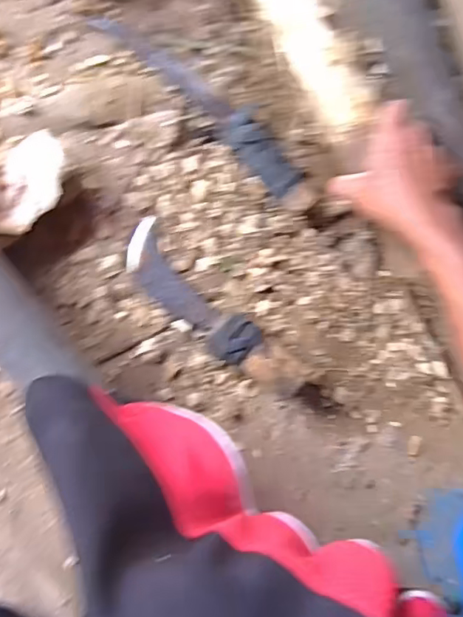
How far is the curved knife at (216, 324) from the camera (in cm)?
59.4
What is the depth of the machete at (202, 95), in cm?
58.5
